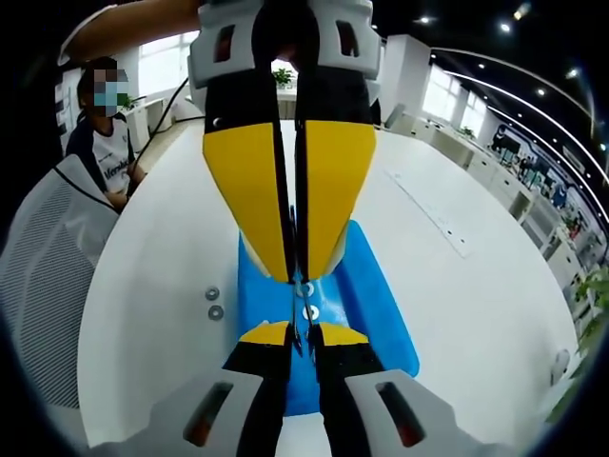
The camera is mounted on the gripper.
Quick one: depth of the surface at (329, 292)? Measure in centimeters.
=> Looks like 20.3cm.
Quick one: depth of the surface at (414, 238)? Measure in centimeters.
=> Looks like 28.8cm.
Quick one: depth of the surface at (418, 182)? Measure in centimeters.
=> Looks like 45.0cm.
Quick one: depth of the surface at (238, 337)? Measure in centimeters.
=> Looks like 15.7cm.
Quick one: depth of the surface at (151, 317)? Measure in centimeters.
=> Looks like 14.8cm.
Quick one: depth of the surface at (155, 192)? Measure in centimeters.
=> Looks like 29.4cm.
